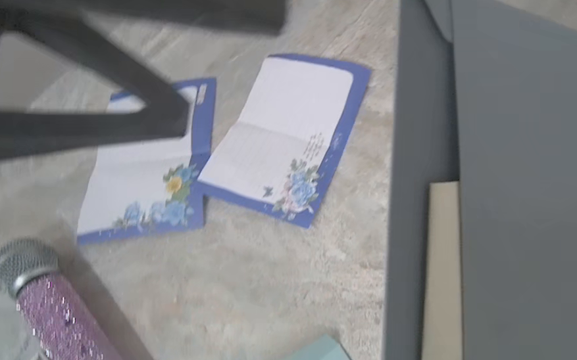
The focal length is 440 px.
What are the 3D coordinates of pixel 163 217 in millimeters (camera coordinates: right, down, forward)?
(-115, 35, 459)

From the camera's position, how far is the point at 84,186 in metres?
0.513

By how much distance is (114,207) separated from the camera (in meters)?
0.482

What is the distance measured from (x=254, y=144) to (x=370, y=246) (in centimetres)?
15.7

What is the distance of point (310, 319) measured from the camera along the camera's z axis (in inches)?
14.86

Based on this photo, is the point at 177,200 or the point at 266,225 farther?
the point at 177,200

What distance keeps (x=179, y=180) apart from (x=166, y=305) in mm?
114

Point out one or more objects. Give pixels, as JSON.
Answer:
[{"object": "cream sheet", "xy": [443, 310]}, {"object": "grey envelope", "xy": [528, 222]}]

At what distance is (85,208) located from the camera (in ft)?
1.620

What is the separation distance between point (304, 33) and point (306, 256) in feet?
0.797

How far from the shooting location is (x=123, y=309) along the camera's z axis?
0.440 meters

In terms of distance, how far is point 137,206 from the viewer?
47.3cm

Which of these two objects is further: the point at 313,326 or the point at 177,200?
the point at 177,200

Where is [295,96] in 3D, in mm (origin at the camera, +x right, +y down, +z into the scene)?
(12, -80, 474)

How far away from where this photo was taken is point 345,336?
0.361 m

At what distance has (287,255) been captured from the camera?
16.12 inches

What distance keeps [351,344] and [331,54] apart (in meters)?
0.285
